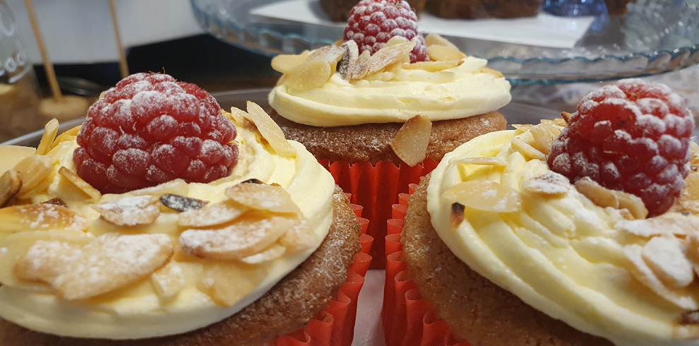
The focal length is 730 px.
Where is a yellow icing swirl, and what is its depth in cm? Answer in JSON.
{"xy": [395, 97], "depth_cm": 16.7}
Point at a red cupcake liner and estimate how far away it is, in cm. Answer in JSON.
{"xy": [375, 192], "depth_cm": 17.6}
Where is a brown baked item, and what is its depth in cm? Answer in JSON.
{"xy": [384, 135], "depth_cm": 16.8}
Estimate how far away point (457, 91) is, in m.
0.17
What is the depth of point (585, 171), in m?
0.12
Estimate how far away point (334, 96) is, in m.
0.17
